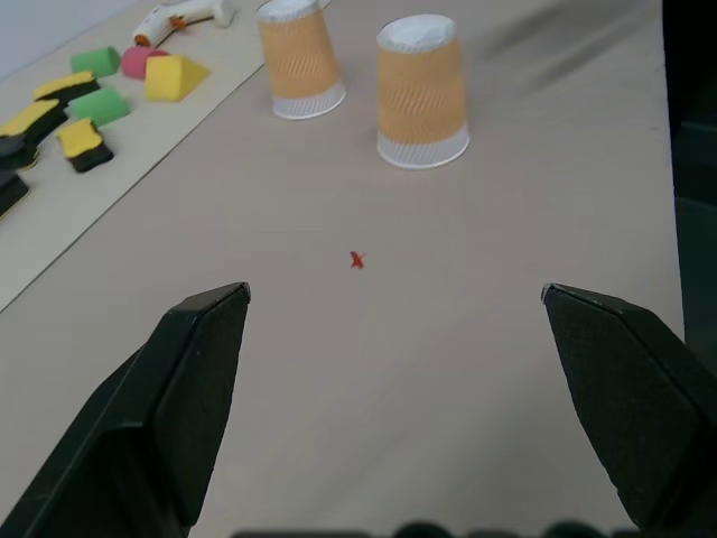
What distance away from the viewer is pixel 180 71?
1.520 ft

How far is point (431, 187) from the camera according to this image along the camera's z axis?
0.31 m

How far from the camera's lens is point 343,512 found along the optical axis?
17.8cm

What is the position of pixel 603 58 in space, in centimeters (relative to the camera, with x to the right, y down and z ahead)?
(21.0, -18.2, 38.5)

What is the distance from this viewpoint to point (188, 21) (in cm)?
62.2

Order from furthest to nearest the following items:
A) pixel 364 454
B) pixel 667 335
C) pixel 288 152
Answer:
pixel 288 152
pixel 364 454
pixel 667 335

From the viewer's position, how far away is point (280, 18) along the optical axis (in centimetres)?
35.4

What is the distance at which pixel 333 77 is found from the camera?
1.294 ft

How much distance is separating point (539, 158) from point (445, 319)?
0.15 meters

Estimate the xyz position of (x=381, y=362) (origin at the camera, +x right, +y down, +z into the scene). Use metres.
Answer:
(0.011, 0.047, 0.223)

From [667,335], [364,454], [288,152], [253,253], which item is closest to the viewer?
[667,335]

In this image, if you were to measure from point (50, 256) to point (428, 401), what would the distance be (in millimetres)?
291

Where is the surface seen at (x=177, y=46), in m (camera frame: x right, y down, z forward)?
(-0.235, -0.286, 0.573)

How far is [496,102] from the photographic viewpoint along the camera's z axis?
36.5 centimetres

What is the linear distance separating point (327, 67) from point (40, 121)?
0.31 metres

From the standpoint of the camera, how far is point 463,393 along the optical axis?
0.20 metres

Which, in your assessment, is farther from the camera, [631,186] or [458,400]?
[631,186]

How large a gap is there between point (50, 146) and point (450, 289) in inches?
16.85

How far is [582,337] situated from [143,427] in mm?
78

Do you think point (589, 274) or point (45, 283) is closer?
point (589, 274)

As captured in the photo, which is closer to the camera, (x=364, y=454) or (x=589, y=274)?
(x=364, y=454)

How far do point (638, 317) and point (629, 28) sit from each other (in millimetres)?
454

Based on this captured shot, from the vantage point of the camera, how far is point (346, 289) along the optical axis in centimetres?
25.9
